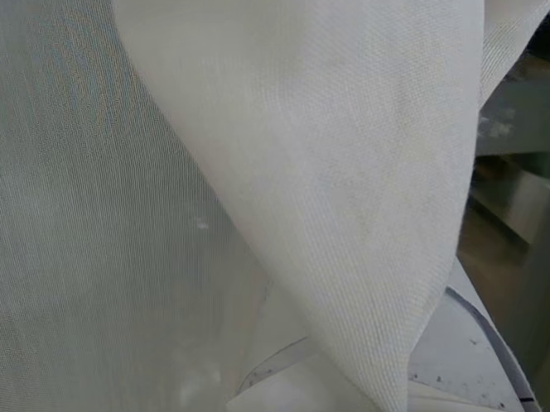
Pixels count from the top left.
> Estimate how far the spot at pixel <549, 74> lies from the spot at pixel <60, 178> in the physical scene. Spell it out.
seventeen inches
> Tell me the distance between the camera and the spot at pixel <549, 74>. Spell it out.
nineteen inches
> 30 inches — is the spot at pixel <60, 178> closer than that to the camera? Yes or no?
yes
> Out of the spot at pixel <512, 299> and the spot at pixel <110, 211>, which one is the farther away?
the spot at pixel <512, 299>
